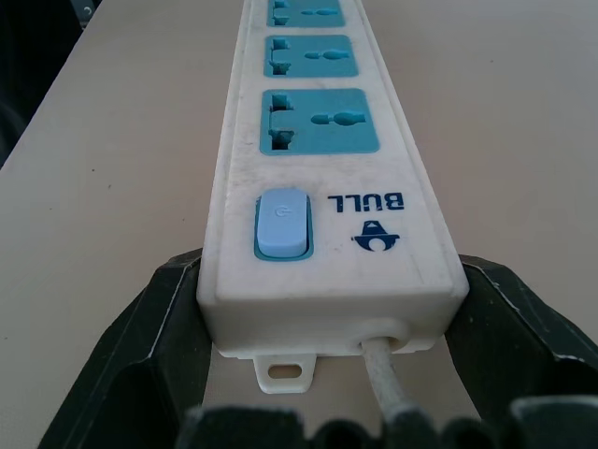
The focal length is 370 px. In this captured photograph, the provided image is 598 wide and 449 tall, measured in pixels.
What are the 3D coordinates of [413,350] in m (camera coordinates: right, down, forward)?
(0.029, 0.030, 0.088)

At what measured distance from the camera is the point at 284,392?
3.90 inches

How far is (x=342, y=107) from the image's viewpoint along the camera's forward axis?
112 millimetres

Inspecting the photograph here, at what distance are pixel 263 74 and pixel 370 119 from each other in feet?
0.137

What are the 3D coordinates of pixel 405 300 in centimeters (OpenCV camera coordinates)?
(2.2, 1.5, 7.3)

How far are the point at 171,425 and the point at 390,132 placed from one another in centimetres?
8.8

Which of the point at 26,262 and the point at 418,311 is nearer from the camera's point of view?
the point at 418,311

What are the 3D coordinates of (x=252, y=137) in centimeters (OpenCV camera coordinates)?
(-1.2, -2.4, 10.3)

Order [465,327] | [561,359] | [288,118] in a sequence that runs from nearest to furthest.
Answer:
[561,359] < [465,327] < [288,118]

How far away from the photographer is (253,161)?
0.097 metres

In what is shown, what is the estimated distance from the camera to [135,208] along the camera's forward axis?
0.451ft

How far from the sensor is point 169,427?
0.204ft

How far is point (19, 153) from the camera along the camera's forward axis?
0.156m

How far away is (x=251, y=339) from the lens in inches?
3.24

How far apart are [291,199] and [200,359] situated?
39 millimetres

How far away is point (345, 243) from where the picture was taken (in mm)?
79

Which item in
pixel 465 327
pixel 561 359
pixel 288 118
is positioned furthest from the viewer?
pixel 288 118

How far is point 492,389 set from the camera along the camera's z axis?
0.229 feet

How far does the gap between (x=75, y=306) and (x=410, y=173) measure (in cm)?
10.6

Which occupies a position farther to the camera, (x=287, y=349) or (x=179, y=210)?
(x=179, y=210)

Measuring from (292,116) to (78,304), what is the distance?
0.287ft

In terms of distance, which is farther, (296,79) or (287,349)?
(296,79)

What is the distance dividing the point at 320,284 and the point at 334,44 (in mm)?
103
